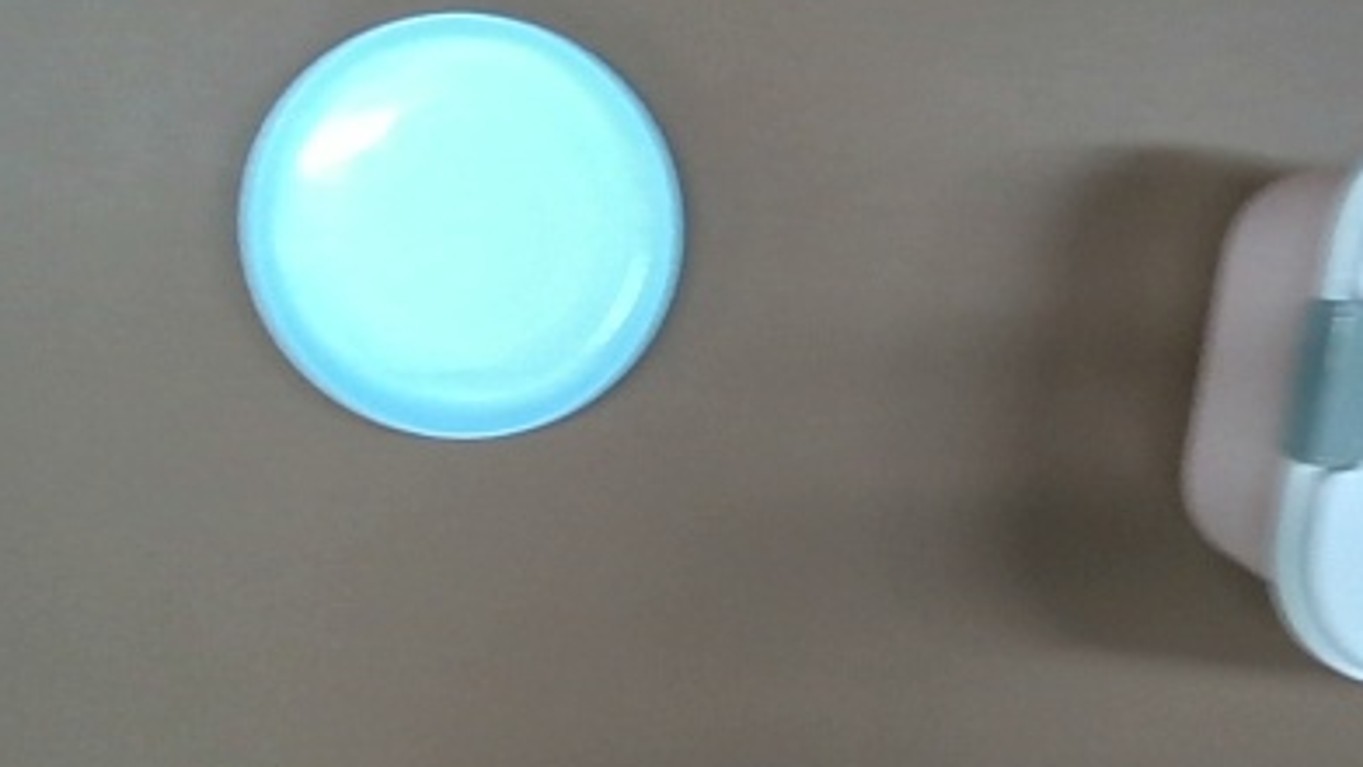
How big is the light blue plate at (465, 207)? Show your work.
Real size ≈ 19.0 cm
Edges: (242, 226), (681, 226)
Size in the image = 681 - 242 = 439 px
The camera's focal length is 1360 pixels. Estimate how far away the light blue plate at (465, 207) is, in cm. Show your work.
Distance = focal length · real size / size in the image = 1360 · 19.0 / 439 = 58.9 cm
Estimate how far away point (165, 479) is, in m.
0.597
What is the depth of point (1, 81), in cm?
56.6
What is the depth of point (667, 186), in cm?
60.9
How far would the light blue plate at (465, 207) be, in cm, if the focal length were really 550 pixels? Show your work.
Distance = focal length · real size / size in the image = 550 · 19.0 / 439 = 23.8 cm
